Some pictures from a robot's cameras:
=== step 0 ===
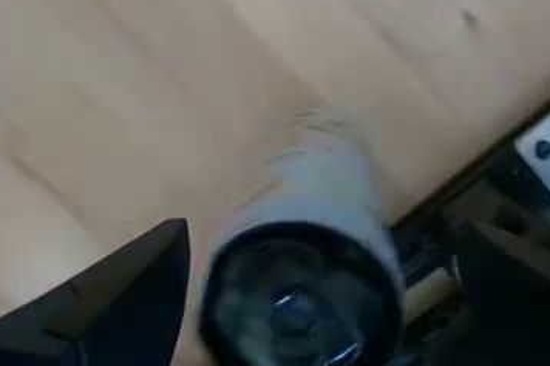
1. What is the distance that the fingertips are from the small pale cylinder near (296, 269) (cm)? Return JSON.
{"result_cm": 2.2}
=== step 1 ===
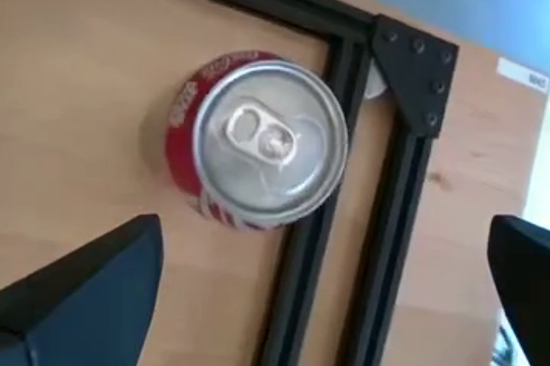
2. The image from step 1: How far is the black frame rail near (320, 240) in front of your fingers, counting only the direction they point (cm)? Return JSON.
{"result_cm": 16.0}
